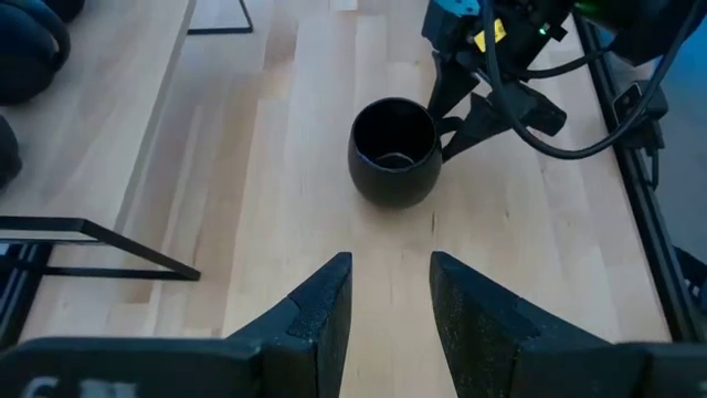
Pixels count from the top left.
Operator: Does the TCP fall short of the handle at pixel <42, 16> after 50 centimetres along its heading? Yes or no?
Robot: No
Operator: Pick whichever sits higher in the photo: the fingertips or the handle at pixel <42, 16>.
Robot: The handle at pixel <42, 16>
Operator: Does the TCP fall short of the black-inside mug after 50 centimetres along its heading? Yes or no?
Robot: No
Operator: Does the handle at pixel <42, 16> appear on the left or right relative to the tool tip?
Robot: left
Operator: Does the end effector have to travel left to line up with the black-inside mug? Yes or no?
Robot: No
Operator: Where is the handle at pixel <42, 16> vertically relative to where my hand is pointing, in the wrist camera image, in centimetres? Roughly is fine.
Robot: up by 10
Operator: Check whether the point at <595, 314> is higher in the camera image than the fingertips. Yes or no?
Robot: No
